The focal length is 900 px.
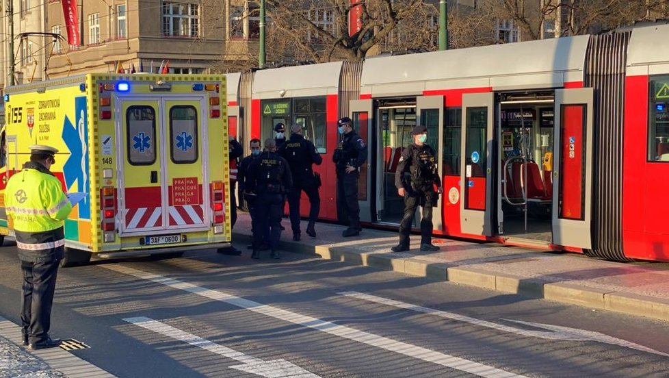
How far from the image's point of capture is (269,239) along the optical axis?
1430 centimetres

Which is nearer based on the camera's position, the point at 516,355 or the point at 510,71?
the point at 516,355

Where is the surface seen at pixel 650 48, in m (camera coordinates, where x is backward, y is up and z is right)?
(-11.60, 1.80, 4.07)

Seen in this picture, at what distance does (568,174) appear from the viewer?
1261cm

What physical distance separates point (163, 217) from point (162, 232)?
0.21 metres

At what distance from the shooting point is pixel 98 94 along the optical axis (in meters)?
11.8

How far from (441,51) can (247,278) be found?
212 inches

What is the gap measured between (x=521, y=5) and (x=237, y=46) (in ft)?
50.4

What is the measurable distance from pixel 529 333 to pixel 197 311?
11.5 feet

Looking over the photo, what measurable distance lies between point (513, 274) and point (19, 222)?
6.00 meters

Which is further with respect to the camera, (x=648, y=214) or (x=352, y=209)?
(x=352, y=209)

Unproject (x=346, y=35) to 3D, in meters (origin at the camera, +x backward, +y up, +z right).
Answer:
(-28.27, 4.80, 0.38)

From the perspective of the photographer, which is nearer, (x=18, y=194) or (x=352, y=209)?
(x=18, y=194)

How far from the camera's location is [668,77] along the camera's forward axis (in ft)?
37.4

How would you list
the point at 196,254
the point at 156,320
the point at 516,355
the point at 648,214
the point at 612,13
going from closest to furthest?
the point at 516,355 < the point at 156,320 < the point at 648,214 < the point at 196,254 < the point at 612,13

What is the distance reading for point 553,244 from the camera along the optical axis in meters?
12.9

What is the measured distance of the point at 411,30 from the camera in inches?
1147

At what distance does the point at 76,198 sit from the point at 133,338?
55.0 inches

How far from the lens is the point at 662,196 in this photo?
11445 mm

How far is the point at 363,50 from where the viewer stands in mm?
29109

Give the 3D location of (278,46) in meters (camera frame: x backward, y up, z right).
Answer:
(-31.94, 5.06, -1.98)

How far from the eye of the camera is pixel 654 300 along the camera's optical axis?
30.6 feet

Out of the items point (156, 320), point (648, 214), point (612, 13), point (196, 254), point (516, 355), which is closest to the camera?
point (516, 355)
